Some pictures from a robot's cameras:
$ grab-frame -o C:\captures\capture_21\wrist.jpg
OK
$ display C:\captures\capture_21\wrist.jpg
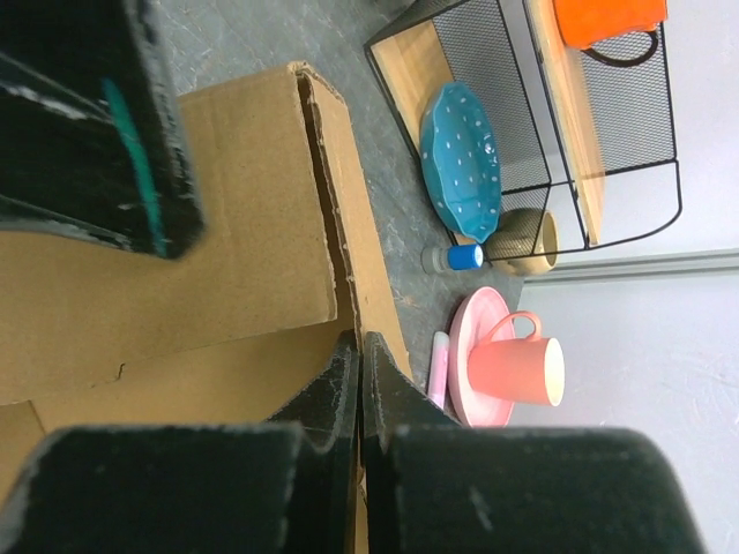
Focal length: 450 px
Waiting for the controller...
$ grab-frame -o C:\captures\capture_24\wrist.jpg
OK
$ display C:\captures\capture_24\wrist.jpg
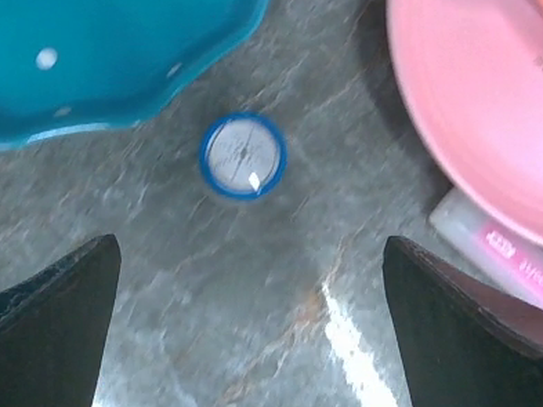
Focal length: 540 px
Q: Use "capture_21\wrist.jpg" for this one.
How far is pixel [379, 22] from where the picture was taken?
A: Around 48.2 centimetres
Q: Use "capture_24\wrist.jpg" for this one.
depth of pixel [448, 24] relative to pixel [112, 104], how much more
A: Around 3.2 centimetres
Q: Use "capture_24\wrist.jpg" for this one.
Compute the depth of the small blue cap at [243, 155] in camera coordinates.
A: Around 16.6 centimetres
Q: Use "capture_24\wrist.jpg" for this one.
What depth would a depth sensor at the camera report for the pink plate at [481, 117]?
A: Around 22.7 centimetres
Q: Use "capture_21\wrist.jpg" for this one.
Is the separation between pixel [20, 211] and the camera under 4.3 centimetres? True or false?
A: False
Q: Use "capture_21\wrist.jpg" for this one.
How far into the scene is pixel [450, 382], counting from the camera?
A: Around 52.6 centimetres
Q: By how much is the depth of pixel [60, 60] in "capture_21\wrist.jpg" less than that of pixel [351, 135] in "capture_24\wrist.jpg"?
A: 17.2 centimetres
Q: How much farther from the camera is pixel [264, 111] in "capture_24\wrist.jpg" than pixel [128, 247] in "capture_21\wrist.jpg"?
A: 13.6 centimetres
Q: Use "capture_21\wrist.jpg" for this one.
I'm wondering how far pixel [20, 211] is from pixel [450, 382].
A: Around 49.5 centimetres
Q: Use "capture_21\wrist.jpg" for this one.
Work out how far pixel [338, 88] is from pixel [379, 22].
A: Around 12.4 centimetres
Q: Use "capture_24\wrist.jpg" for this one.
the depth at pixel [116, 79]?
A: Around 19.9 centimetres
